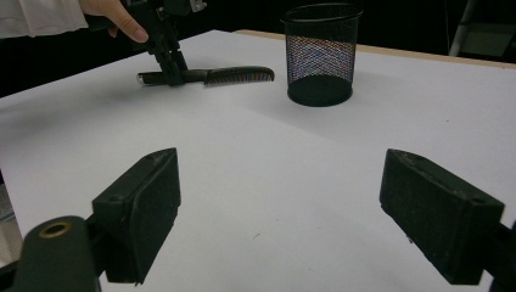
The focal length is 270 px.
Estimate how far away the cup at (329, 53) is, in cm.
30.1
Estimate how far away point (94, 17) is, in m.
0.34
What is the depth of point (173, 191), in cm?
8.8
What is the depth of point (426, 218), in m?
0.08
